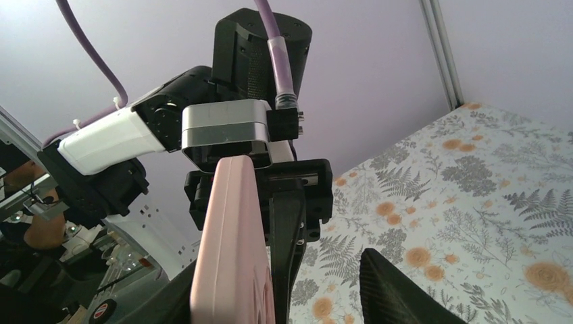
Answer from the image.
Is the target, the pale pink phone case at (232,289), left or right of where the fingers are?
Left
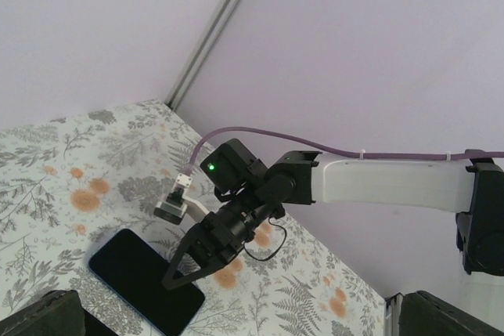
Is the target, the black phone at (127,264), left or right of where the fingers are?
Left
